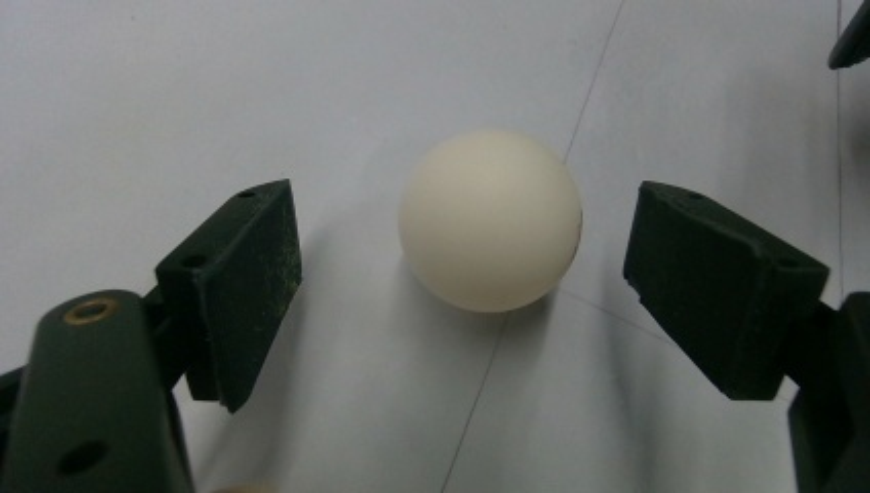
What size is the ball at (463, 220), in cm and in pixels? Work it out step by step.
Actual size: about 3.6 cm
Opposite edges: (399, 220), (581, 220)
Size in the image = 581 - 399 = 182 px
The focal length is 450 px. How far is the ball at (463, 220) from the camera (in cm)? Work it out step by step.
Depth = focal length * actual size / size in the image = 450 * 3.6 / 182 = 8.9 cm
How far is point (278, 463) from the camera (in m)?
0.09
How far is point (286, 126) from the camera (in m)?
0.13
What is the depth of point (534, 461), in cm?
9.7
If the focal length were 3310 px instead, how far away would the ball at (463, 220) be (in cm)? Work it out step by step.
Depth = focal length * actual size / size in the image = 3310 * 3.6 / 182 = 65.5 cm
